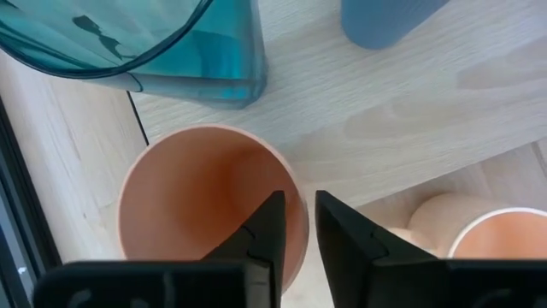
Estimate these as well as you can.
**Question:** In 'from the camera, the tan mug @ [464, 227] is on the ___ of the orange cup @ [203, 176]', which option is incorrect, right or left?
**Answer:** Left

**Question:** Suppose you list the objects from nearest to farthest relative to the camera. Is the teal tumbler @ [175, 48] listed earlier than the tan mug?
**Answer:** Yes

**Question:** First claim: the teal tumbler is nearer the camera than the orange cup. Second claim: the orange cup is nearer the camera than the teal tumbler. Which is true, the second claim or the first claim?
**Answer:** The first claim

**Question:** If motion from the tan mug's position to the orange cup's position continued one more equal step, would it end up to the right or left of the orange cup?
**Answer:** Left

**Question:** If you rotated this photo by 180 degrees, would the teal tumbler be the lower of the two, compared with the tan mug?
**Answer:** Yes

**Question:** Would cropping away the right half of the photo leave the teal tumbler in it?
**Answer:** Yes

